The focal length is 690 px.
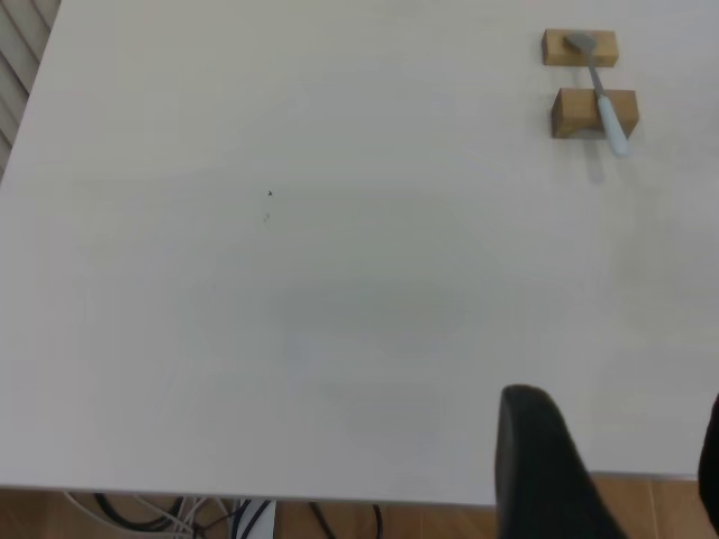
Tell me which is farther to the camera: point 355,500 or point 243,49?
point 243,49

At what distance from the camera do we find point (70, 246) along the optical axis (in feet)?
1.760

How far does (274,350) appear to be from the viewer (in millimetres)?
498

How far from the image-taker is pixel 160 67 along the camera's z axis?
616 millimetres

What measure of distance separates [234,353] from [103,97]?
27.0cm

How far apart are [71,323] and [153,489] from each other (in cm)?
14.0

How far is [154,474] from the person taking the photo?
18.12 inches

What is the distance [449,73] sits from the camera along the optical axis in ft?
2.007

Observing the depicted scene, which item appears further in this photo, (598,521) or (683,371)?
(683,371)

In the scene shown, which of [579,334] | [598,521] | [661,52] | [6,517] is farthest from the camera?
[6,517]

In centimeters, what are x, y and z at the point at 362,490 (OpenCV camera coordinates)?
(-0.3, 14.0, 45.5)

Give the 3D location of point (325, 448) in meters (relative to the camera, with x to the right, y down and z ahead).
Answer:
(-0.028, 0.116, 0.467)

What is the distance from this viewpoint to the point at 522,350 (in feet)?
1.630

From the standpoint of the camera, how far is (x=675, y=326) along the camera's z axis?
50.5 cm

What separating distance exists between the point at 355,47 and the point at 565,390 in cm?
35.4

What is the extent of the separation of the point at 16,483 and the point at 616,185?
49.1 centimetres

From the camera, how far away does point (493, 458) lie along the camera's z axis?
0.464 m

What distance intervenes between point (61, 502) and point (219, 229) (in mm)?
1103

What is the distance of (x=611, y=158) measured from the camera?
22.47 inches

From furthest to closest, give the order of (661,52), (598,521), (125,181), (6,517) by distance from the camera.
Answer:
(6,517) > (661,52) > (125,181) > (598,521)

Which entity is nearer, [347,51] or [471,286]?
[471,286]

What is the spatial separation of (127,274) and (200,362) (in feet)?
0.309

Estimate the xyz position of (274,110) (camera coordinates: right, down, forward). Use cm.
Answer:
(-7.9, -14.4, 59.4)
